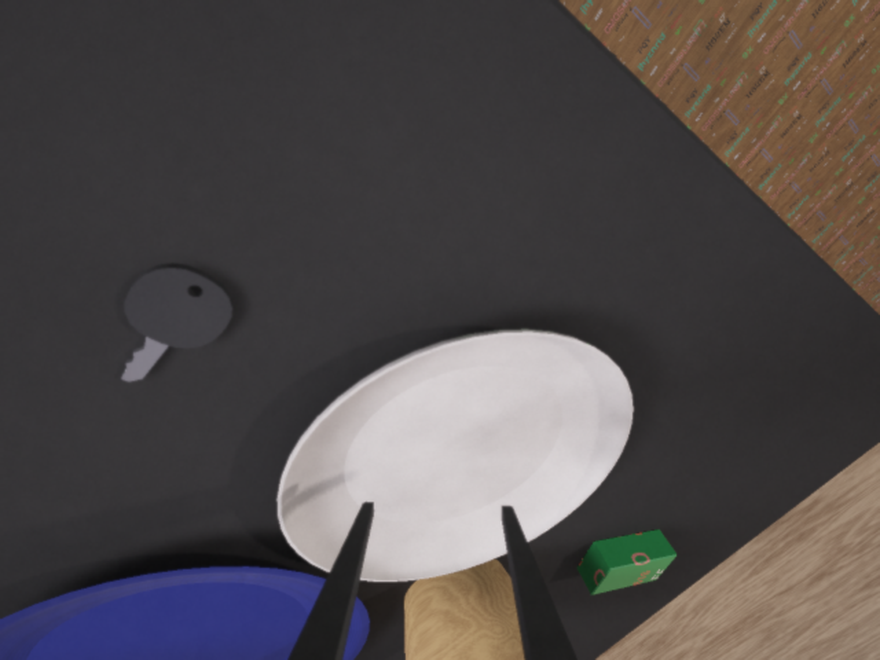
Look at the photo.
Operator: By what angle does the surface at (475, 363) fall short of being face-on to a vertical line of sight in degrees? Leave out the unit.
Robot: 14
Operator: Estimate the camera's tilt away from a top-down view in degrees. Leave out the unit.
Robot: 40
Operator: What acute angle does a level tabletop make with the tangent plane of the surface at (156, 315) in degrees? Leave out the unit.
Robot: 0
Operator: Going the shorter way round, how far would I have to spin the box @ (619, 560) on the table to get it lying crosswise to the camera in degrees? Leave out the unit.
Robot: 12
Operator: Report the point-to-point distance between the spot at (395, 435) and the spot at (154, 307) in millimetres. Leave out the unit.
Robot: 102
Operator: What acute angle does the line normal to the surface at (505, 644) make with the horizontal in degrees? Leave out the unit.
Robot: 8
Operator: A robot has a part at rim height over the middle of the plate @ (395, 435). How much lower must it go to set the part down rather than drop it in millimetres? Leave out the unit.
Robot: 15
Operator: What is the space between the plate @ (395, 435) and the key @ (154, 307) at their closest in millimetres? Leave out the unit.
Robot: 42
